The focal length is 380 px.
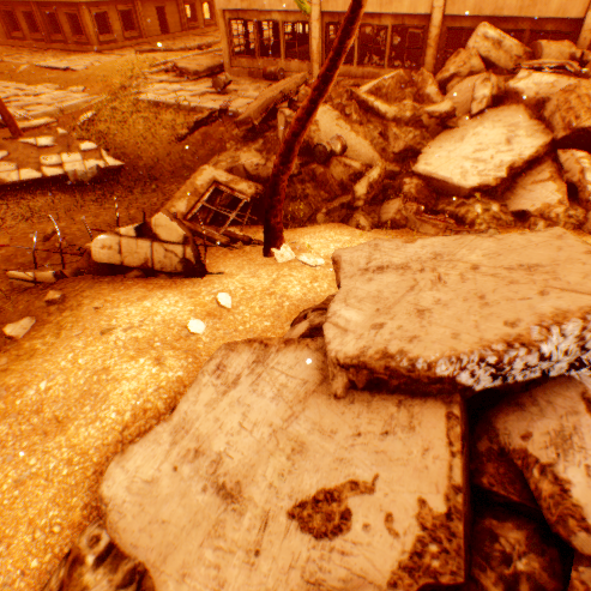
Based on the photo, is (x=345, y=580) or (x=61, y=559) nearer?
(x=345, y=580)

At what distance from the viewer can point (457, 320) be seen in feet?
11.2

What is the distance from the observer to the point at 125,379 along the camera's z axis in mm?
4993

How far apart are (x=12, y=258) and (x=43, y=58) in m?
28.5

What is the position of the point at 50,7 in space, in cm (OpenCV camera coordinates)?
(-1814, -2151, 2889)

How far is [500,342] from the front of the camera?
3062 millimetres

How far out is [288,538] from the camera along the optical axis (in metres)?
3.08

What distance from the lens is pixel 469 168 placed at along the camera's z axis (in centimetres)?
911

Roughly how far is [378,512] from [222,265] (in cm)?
543

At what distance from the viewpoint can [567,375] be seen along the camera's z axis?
3.22 metres

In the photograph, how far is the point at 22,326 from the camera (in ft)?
21.0

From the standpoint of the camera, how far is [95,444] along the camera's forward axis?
4.54 metres

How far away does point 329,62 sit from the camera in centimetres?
578

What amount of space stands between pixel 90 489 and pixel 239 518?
1900 millimetres

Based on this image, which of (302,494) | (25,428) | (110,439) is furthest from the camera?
(25,428)

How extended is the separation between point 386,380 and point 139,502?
2611 mm

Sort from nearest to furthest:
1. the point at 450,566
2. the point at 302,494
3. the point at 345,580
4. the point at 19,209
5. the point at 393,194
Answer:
the point at 450,566
the point at 345,580
the point at 302,494
the point at 393,194
the point at 19,209

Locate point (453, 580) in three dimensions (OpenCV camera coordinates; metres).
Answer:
(1.04, 1.86, 2.53)

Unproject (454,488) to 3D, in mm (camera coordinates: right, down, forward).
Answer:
(1186, 1421, 2828)

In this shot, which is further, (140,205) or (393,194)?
(140,205)

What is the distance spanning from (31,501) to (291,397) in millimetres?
2927

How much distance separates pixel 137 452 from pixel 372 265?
331 centimetres

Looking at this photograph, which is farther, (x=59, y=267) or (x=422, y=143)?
(x=422, y=143)
